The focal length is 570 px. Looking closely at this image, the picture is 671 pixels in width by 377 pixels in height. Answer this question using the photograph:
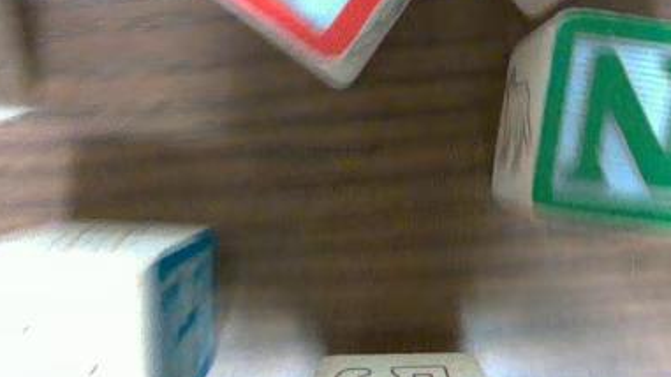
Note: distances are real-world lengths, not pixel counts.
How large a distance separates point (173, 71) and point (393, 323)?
6.7 cm

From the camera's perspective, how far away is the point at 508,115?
0.106m

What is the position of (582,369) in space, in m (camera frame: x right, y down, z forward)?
(0.053, 0.038, 0.114)

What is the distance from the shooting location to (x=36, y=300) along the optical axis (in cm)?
9.0

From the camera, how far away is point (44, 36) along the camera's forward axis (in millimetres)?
119

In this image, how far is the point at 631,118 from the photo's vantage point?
0.264 feet

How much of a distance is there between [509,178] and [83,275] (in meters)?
0.070

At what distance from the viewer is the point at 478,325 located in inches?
4.56

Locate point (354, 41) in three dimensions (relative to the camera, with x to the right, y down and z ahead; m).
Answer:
(0.003, -0.021, 0.084)

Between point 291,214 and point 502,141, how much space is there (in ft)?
0.145

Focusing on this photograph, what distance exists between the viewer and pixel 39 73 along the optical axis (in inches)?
4.72

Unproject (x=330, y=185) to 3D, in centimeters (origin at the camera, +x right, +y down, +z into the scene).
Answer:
(-0.1, 0.0, 11.6)

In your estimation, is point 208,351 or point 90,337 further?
point 208,351

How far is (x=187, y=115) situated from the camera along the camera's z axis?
11.8 centimetres

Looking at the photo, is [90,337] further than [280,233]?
No

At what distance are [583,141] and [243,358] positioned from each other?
0.263 ft

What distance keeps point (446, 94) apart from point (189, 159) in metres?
0.053

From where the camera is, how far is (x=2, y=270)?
3.56 inches

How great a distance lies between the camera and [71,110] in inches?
4.72

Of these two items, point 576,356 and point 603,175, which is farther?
point 576,356

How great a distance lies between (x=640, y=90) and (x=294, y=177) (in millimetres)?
65
